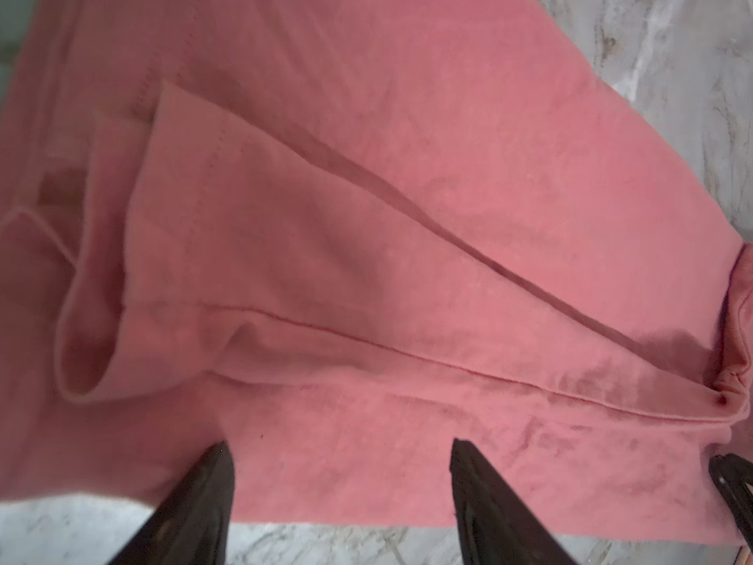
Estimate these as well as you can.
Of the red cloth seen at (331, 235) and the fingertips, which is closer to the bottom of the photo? the fingertips
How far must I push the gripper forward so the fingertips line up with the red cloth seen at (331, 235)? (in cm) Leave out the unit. 4.1
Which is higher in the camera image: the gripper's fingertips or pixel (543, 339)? pixel (543, 339)
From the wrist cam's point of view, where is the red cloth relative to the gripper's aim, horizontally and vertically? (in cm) left 0.3 / up 4.3
